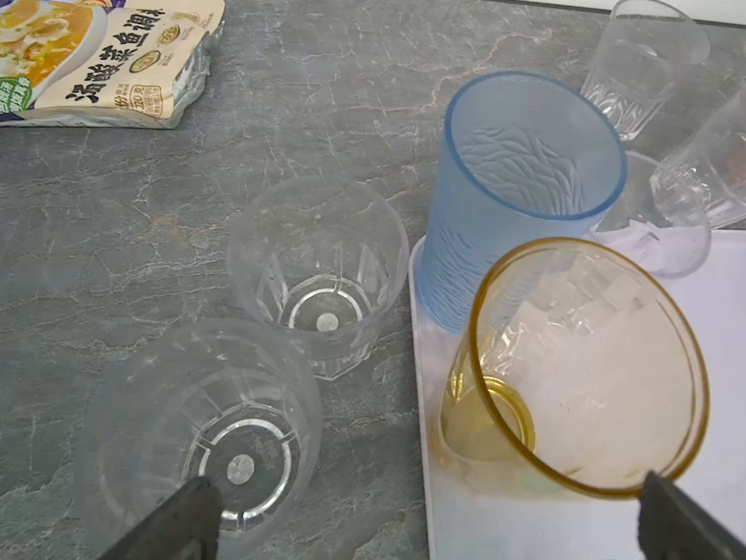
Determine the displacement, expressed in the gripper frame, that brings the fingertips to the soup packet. Left by 30.5cm / up by 5.7cm / forward by 29.4cm
